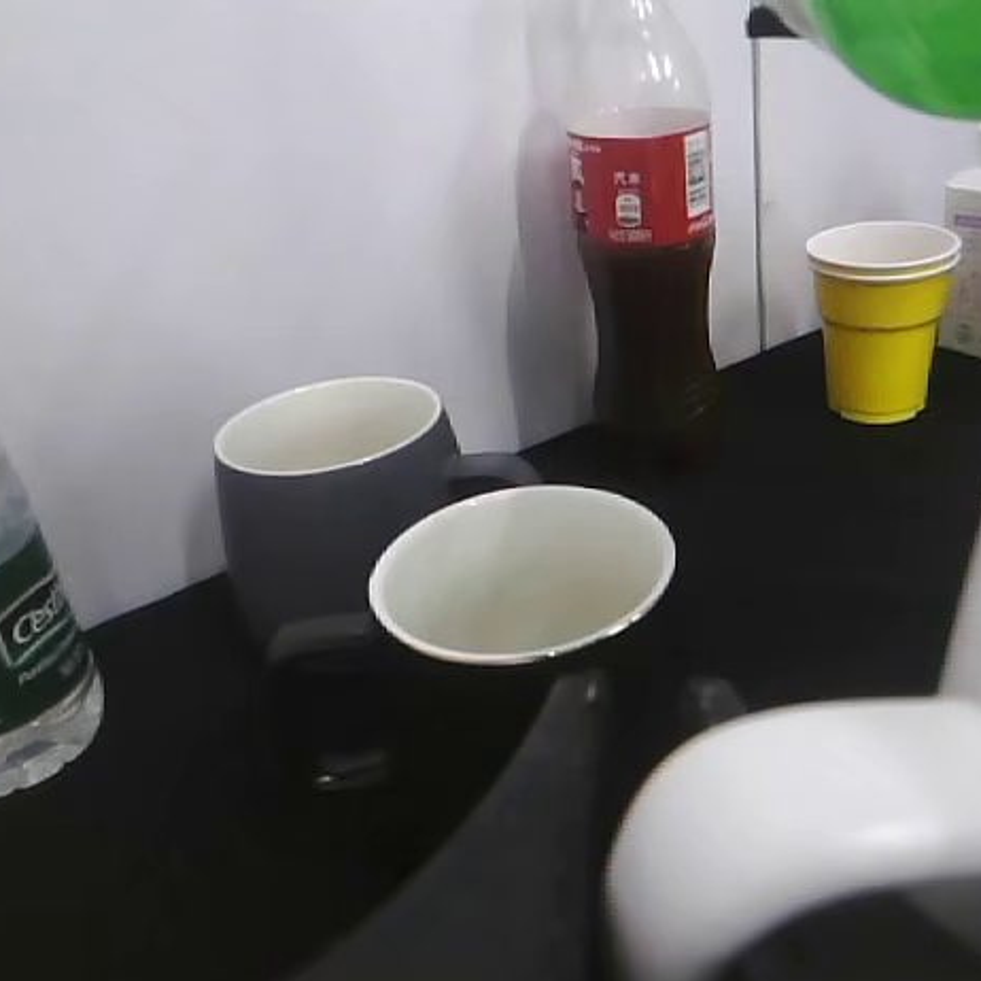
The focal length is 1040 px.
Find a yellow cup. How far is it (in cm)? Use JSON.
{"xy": [878, 319], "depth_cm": 48.5}
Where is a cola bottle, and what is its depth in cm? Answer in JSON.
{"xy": [640, 236], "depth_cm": 43.6}
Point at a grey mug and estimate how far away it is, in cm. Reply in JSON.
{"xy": [332, 500], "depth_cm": 33.4}
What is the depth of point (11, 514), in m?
0.314
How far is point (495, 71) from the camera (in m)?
0.451
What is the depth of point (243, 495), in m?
0.342
